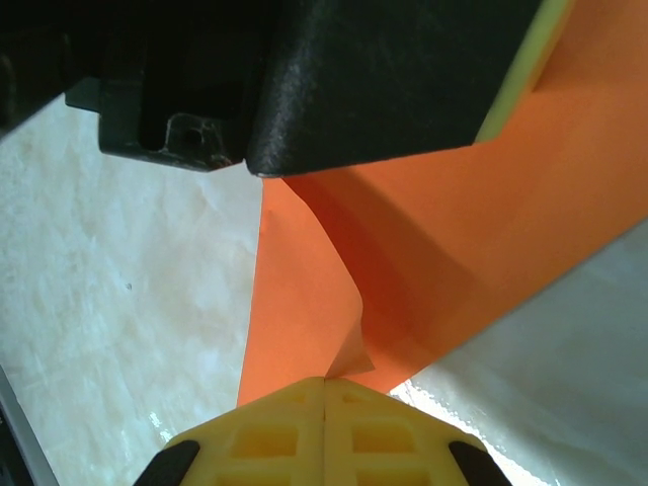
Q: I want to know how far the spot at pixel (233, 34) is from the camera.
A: 0.052m.
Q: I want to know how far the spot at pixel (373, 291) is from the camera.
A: 0.116m.
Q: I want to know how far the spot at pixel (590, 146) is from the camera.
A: 0.084m.
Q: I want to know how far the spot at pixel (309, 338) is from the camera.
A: 0.130m.
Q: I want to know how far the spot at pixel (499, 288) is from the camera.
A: 0.096m.
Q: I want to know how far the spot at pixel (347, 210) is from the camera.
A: 0.121m.
